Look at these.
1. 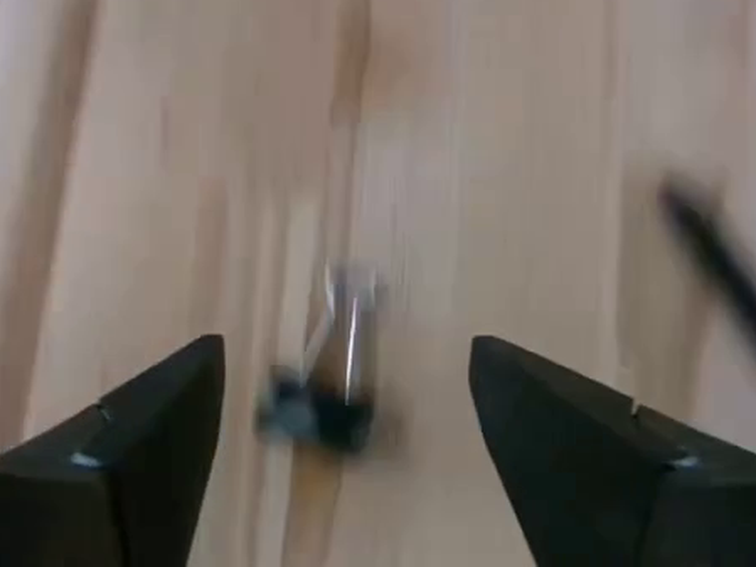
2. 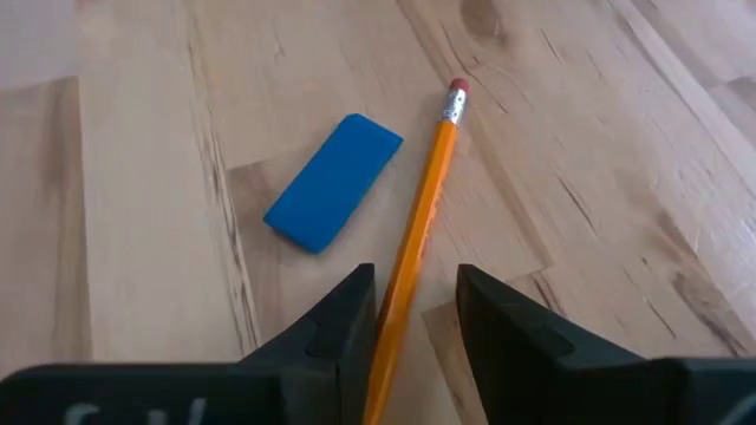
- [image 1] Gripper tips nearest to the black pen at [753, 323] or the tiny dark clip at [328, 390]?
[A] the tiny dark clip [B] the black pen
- A
